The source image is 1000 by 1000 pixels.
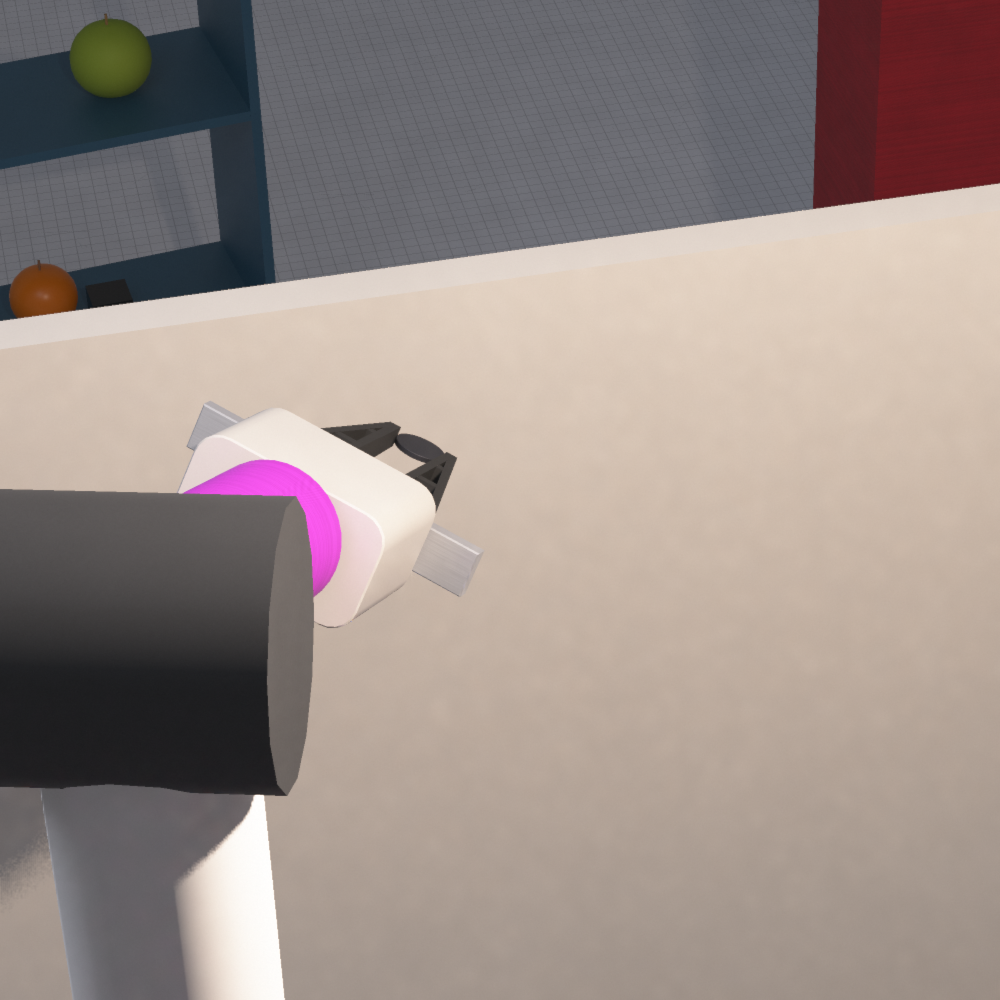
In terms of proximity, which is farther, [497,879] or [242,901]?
[497,879]

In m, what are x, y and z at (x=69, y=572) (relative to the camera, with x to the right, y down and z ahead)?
(-0.082, 0.014, 0.607)

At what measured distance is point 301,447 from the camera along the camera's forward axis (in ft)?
3.315

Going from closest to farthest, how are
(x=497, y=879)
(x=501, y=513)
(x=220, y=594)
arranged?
(x=220, y=594) < (x=501, y=513) < (x=497, y=879)

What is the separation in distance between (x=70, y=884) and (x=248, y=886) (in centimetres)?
3.6

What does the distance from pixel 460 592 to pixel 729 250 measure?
268 mm

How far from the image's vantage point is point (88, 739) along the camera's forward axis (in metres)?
0.608

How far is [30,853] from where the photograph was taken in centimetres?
134.3

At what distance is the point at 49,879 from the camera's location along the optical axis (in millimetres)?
1353

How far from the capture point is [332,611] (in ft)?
3.260

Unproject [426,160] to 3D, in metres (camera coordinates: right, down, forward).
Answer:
(-0.085, -0.393, 3.687)

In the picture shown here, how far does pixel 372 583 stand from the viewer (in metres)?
0.991

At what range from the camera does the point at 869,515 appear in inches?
52.46

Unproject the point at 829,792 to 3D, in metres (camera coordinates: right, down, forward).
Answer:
(0.147, 0.130, 1.418)

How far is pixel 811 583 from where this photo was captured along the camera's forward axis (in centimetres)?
134.7

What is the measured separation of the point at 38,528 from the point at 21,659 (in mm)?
27

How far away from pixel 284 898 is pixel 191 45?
5.430ft

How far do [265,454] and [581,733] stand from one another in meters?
0.408

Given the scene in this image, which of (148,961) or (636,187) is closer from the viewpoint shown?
(148,961)

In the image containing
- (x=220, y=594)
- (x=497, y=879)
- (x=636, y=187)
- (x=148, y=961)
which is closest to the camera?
(x=220, y=594)

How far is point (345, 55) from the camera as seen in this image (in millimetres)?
3904

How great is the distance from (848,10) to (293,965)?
103.3 cm

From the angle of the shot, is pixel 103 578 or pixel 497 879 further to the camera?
pixel 497 879
